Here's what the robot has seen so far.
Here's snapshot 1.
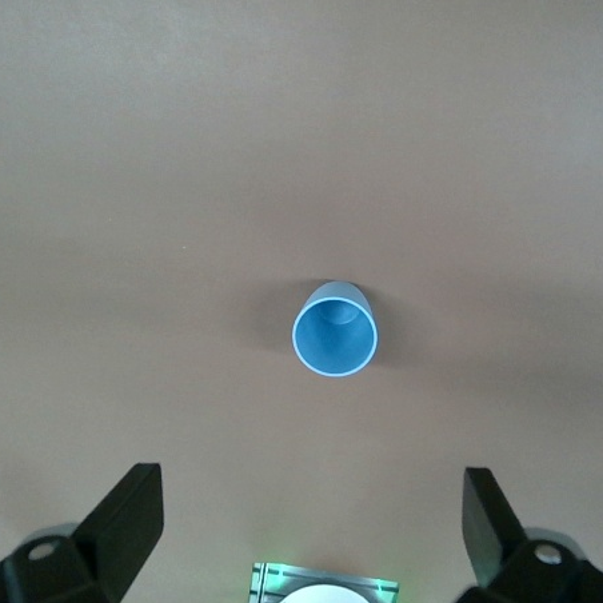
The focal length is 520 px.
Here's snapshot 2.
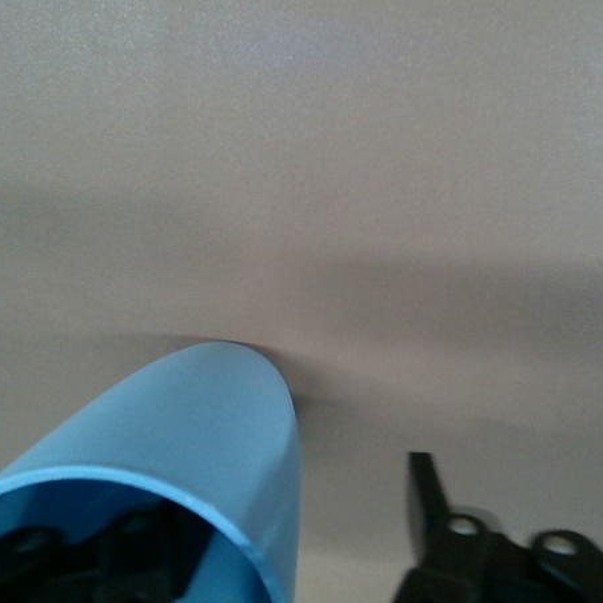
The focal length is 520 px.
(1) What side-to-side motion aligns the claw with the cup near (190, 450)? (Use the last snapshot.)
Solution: Left: 2.5 cm
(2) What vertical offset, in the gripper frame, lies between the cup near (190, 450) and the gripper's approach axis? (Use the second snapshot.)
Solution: Up: 3.1 cm
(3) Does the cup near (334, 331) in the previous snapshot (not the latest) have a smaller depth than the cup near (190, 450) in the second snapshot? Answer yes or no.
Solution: No
